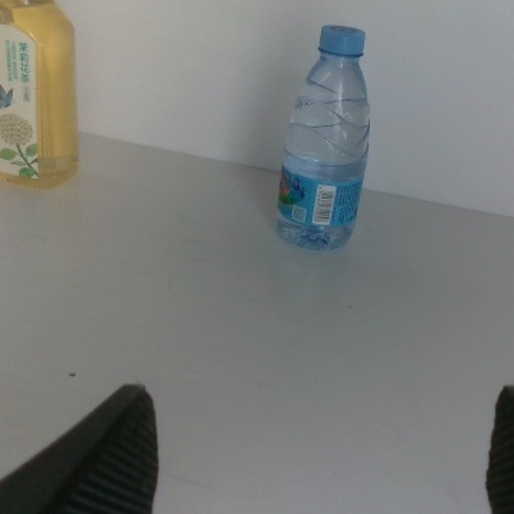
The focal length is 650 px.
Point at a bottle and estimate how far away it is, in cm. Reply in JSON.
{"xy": [324, 166], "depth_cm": 48.7}
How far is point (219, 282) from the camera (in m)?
0.47
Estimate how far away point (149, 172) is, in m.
0.63
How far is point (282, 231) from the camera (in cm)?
53.1
